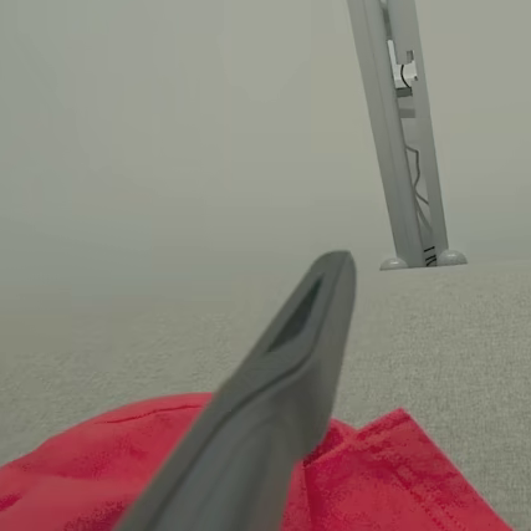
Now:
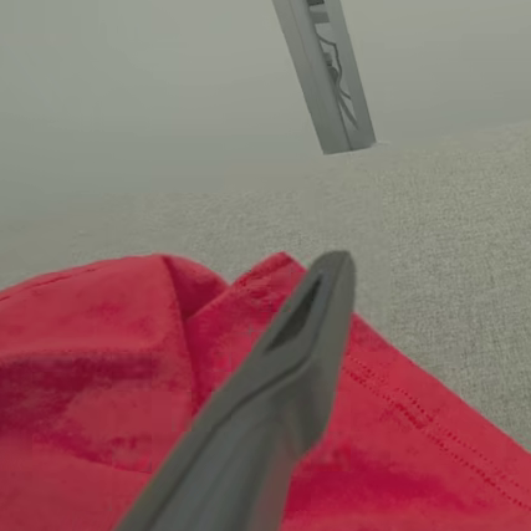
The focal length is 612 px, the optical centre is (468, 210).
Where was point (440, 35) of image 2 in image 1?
[520, 151]
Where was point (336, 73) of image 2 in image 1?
[415, 178]
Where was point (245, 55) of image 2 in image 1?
[334, 155]
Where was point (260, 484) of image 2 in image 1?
on the gripper
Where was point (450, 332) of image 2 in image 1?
out of view
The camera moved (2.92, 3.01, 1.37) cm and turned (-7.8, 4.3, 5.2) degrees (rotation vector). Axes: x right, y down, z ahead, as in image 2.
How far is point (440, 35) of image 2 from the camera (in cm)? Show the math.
Match in image 1: (520, 151)
Lens distortion: small
With the camera's turn undone = (520, 151) rotated by (7.8, -4.3, -5.2) degrees = (465, 63)
Shift in y = 63 - 35 = 28 px
Pixels from centre = 63 - 210 = -147 px
Depth = (focal length × move down - pixels from centre × move ahead) / shift = (612 × 3.01 - (-147) × 1.37) / 28 = (1842.12 - (-201.39)) / 28 = 2043.51 / 28 = 73.0 cm
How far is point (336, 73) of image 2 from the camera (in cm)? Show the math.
Match in image 1: (415, 178)
Lens distortion: small
With the camera's turn undone = (415, 178) rotated by (7.8, -4.3, -5.2) degrees = (360, 100)
Shift in y = 100 - 73 = 27 px
Pixels from centre = 100 - 210 = -110 px
Depth = (focal length × move down - pixels from centre × move ahead) / shift = (612 × 3.01 - (-110) × 1.37) / 27 = (1842.12 - (-150.7)) / 27 = 1992.82 / 27 = 73.8 cm
